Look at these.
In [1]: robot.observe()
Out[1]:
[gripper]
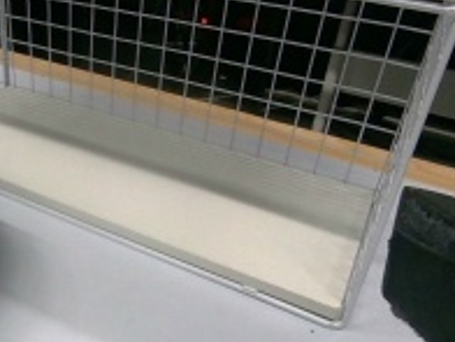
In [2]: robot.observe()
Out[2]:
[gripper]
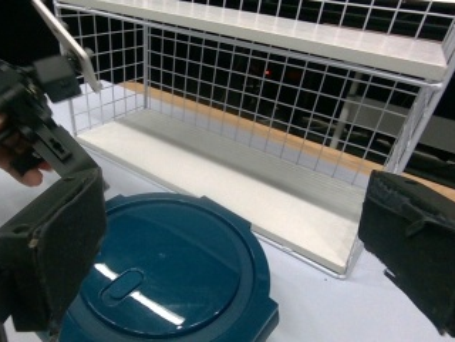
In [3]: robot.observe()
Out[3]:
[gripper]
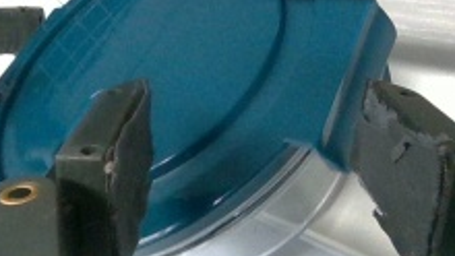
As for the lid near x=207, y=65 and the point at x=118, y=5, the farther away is the point at x=118, y=5.
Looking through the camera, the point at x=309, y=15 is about 14.5 centimeters away.
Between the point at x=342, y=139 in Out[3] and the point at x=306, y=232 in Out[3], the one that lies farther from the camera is the point at x=306, y=232 in Out[3].
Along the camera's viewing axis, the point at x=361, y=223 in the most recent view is 16.2 centimeters out.
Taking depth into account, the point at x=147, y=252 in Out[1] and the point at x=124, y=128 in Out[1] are 16.8 centimeters apart.
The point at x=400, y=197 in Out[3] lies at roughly 8.4 centimeters from the camera.
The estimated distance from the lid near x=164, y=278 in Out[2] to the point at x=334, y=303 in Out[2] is 17.0 centimeters.
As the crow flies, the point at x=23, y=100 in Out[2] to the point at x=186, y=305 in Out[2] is 17.0 centimeters.
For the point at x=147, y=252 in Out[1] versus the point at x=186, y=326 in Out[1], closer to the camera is the point at x=186, y=326 in Out[1].
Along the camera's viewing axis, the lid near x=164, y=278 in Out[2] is 19.1 centimeters out.
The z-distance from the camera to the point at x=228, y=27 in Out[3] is 16.5 centimeters.
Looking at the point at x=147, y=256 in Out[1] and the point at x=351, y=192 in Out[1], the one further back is the point at x=351, y=192 in Out[1].
